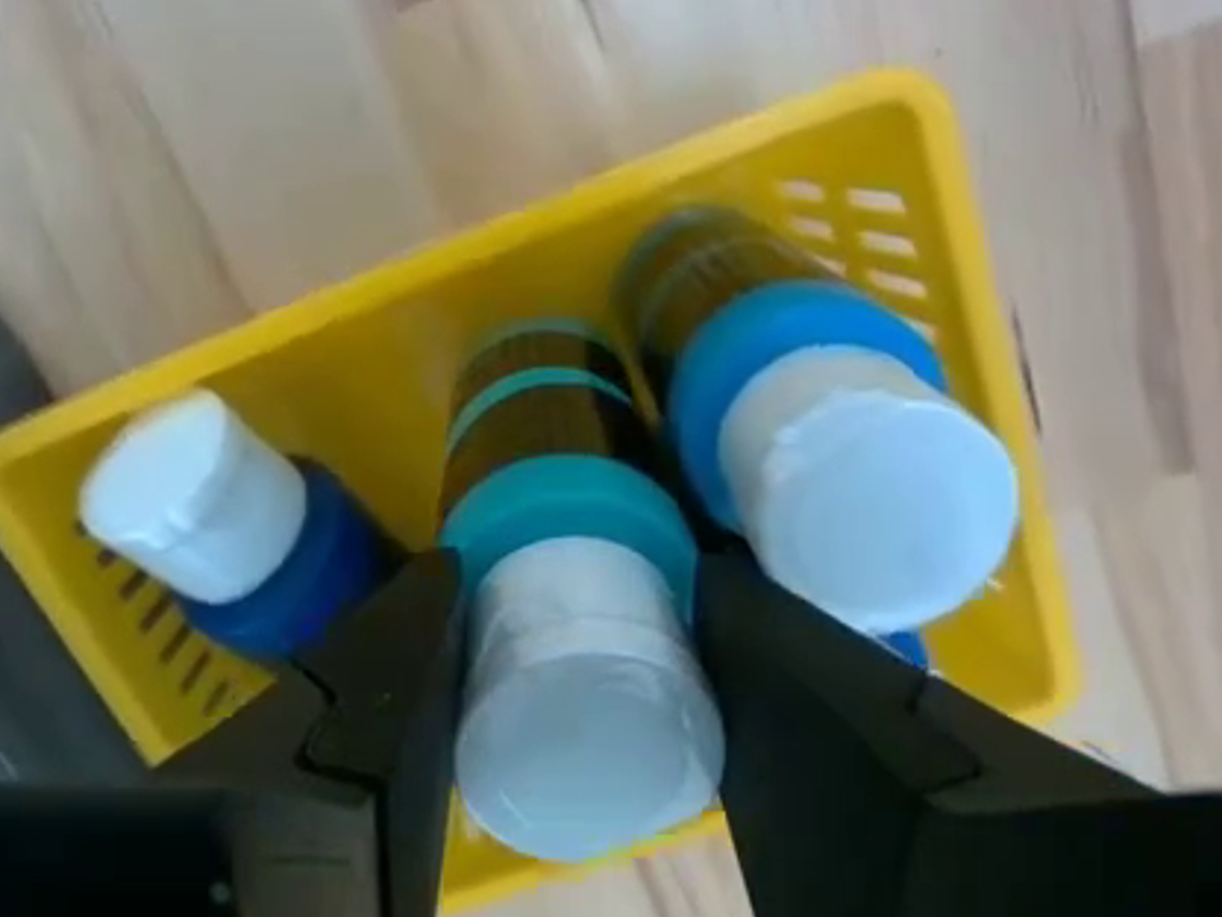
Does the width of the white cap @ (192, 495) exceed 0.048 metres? No
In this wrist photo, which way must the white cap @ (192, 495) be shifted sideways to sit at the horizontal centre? Right
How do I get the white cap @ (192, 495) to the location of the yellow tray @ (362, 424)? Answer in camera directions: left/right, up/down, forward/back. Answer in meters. Right 0.016 metres / up 0.010 metres / forward 0.066 metres
